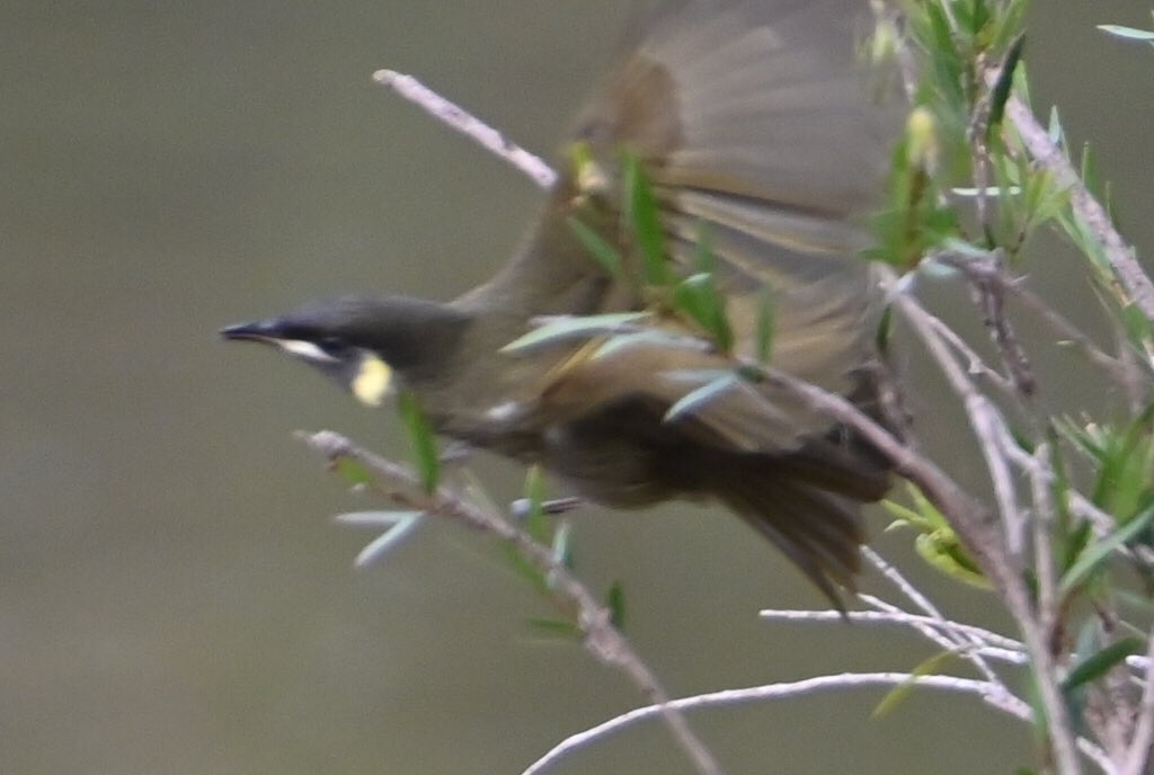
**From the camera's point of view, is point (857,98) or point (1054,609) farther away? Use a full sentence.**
Of point (1054,609) and point (857,98), the more distant from the viewpoint is point (857,98).

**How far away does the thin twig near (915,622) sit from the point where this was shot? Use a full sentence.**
The thin twig near (915,622) is at a depth of 647 mm.

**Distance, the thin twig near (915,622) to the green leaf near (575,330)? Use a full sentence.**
The estimated distance from the green leaf near (575,330) to the thin twig near (915,622) is 189 mm.

